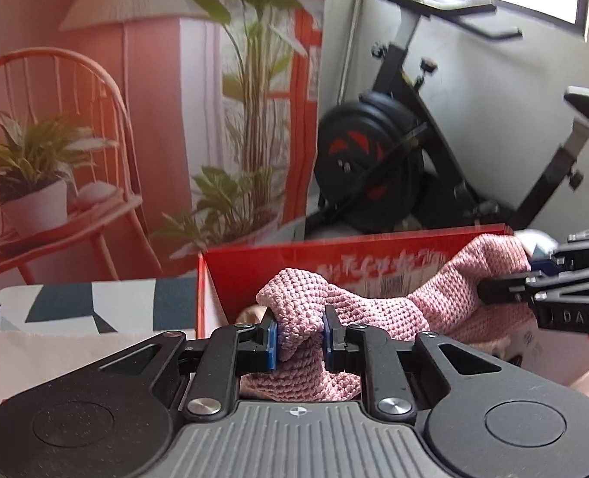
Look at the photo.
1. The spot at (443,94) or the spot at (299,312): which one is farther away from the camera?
The spot at (443,94).
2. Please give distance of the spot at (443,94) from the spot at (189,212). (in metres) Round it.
0.99 meters.
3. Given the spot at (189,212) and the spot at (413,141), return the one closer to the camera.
The spot at (189,212).
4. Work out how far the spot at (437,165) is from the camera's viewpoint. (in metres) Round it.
0.91 meters.
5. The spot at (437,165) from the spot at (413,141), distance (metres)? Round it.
0.11 meters.
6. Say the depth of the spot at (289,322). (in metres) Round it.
0.13 meters.
